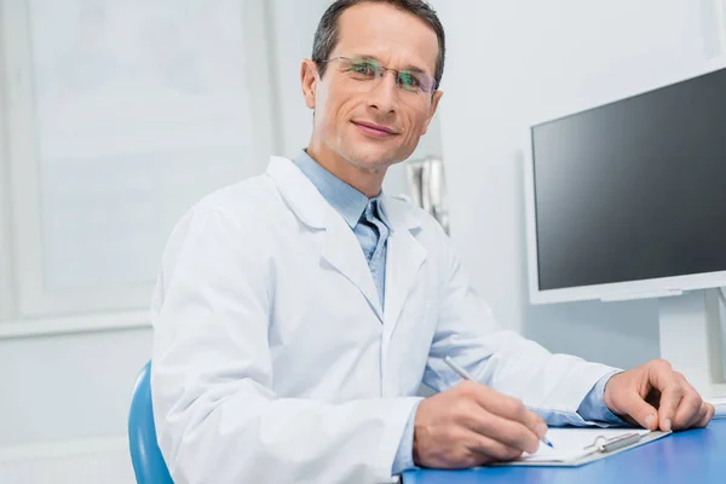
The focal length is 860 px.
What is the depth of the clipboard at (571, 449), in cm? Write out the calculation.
Endpoints: (495, 464), (668, 433)
True size: about 18.8 cm
Size in pixels = sqrt((668 - 495)^2 + (464 - 433)^2) = 176 px
Distance = focal length * true size / size in pixels = 860 * 18.8 / 176 = 91.9 cm
